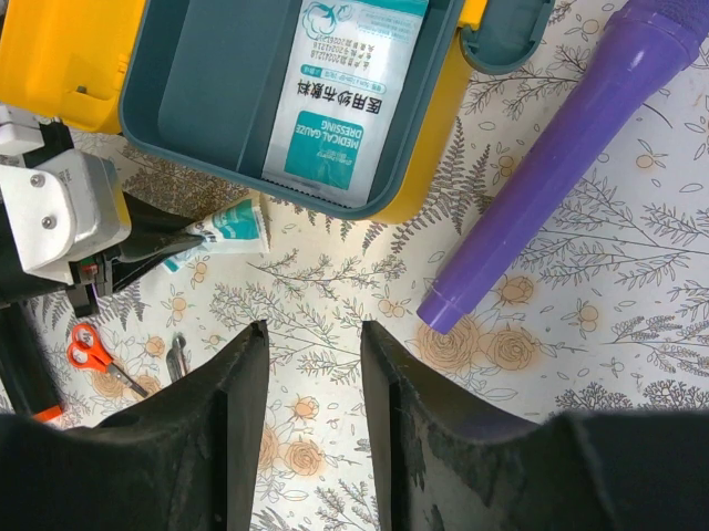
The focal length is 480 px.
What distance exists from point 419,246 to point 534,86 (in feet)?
0.410

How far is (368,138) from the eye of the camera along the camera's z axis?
234 mm

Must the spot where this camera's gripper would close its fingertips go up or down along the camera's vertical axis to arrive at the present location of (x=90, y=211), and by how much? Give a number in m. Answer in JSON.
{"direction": "up", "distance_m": 0.043}

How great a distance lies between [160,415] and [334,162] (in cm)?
18.2

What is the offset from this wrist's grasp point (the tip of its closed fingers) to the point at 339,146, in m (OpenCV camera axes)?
(0.005, -0.079, 0.088)

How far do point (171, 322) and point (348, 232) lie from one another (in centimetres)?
16.8

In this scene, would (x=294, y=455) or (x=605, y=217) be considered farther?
(x=294, y=455)

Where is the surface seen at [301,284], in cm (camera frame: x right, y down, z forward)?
(-4.0, 1.5, 35.8)

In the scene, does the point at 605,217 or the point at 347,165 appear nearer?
the point at 347,165

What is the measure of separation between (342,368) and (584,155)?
0.682ft

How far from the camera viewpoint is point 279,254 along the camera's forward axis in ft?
1.185

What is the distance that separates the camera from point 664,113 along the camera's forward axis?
0.983 feet

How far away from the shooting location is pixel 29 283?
10.19 inches

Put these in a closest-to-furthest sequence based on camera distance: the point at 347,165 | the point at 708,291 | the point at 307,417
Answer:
the point at 347,165 < the point at 708,291 < the point at 307,417

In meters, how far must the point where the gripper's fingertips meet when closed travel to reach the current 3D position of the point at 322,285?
0.205

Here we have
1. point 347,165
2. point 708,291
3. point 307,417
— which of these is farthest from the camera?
point 307,417

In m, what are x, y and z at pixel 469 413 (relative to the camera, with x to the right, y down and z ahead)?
(0.018, 0.024, 0.079)

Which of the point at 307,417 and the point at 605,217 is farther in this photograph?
the point at 307,417

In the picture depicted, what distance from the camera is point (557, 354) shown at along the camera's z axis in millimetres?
317

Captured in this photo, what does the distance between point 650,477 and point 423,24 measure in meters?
0.229

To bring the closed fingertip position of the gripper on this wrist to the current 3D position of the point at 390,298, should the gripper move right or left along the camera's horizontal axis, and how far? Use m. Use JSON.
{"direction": "right", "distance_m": 0.037}

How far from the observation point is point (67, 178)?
0.198 metres

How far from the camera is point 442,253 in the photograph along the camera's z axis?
0.332 m

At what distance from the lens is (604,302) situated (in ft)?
1.015

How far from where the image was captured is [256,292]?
36.7 cm

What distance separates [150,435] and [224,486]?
0.077ft

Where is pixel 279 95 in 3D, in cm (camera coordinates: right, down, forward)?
(-3.8, -8.6, 24.1)
